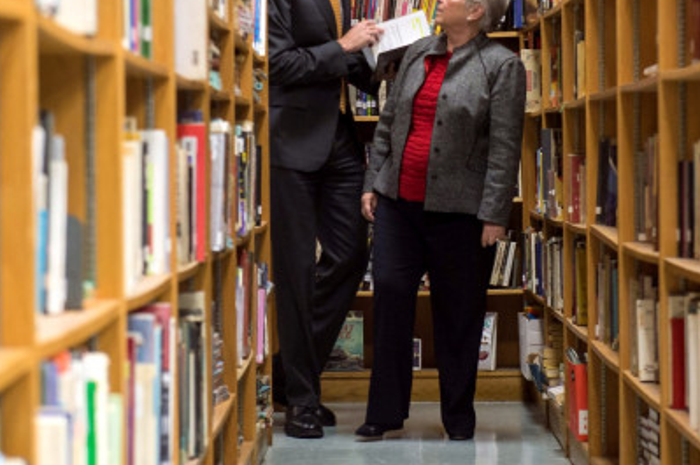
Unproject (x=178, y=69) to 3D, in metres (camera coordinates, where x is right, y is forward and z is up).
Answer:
(-0.34, 2.62, 0.33)

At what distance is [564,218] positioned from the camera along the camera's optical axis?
4619mm

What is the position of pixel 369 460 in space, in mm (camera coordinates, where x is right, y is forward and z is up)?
(64, 4398, -750)

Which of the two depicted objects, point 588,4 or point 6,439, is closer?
point 6,439

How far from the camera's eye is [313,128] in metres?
4.70

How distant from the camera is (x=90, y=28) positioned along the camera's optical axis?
183cm

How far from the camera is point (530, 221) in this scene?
5.59m

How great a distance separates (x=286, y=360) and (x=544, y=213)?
3.83 feet

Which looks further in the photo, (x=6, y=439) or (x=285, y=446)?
(x=285, y=446)

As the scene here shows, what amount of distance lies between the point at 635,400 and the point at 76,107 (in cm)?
200

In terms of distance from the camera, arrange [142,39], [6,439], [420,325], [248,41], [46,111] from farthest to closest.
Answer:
[420,325]
[248,41]
[142,39]
[46,111]
[6,439]

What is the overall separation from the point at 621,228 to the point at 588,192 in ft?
1.92

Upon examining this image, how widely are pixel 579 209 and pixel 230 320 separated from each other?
1.36m

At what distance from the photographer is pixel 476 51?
4.58 m

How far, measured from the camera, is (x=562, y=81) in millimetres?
4599

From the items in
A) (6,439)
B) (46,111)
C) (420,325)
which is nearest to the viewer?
(6,439)

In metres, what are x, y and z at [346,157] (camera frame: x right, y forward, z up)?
(-0.01, 4.84, 0.28)

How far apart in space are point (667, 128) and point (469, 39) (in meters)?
1.81

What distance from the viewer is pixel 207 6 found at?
2983 mm

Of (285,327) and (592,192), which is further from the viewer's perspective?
(285,327)

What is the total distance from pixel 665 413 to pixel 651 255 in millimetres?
361

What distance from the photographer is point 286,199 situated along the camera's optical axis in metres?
4.62

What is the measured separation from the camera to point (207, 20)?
2942mm
